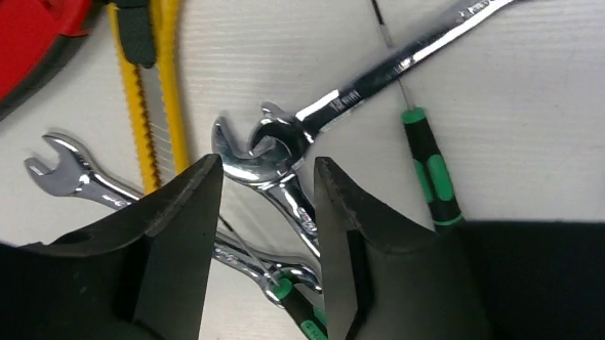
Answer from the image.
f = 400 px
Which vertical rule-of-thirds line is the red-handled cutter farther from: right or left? Right.
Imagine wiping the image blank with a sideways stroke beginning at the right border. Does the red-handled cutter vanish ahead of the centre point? No.
